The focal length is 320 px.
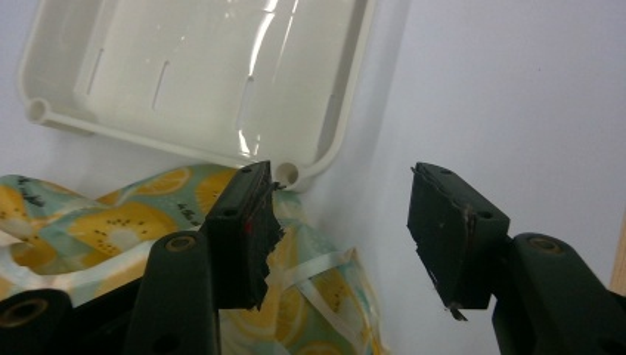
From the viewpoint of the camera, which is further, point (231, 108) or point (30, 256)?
point (231, 108)

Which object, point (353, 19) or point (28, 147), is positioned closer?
point (353, 19)

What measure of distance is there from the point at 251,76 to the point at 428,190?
0.512ft

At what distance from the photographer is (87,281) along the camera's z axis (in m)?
0.135

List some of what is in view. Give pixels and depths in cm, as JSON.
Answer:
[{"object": "printed fabric", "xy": [111, 222], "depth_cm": 14.5}]

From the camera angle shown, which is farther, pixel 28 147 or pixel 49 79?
pixel 28 147

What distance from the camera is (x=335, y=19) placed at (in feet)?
0.677

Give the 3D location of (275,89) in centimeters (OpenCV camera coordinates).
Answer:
(-2.4, -5.7, 20.7)

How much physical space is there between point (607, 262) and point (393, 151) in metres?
0.130

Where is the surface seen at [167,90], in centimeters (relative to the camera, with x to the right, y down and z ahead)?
(-10.0, -5.9, 21.8)

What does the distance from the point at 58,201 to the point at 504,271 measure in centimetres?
19.1

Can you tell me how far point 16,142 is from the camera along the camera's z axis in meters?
0.239

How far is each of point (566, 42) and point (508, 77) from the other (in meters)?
0.038

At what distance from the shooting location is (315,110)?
0.667ft

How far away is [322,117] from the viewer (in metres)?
0.202

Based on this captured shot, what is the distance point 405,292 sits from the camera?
0.189m

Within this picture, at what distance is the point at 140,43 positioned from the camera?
8.87 inches

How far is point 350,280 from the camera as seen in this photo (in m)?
0.171
